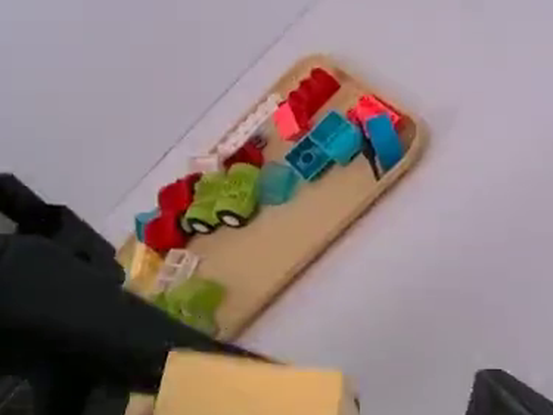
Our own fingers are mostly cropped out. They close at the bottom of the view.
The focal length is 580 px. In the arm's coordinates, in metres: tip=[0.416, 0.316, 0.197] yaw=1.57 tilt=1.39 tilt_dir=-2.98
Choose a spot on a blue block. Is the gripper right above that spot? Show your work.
Blue block: at (334, 133)
Going straight down, the gripper lands at: (253, 405)
Error right in the picture ≈ -0.077 m (measured parallel to the ground, though from here the point appears right of the landing spot)
Error up in the picture ≈ 0.372 m
Picture right, in the arm's axes = (cos(yaw), sin(yaw)) = (cos(1.57), sin(1.57)) = (0.001, 1.000)
Picture up, in the arm's axes = (-sin(yaw), cos(yaw)) = (-1.000, 0.001)
Move = error right * picture right + error up * picture up = -0.077 * (0.001, 1.000) + 0.372 * (-1.000, 0.001) = (-0.372, -0.077) m
Target = tip + move = (0.416, 0.316) + (-0.372, -0.077) = (0.044, 0.239) m
Length of the move = sqrt((-0.372)^2 + (-0.077)^2) = 0.380 m
Lined up (within 0.02 m)? 0.380 >= 0.02, so no
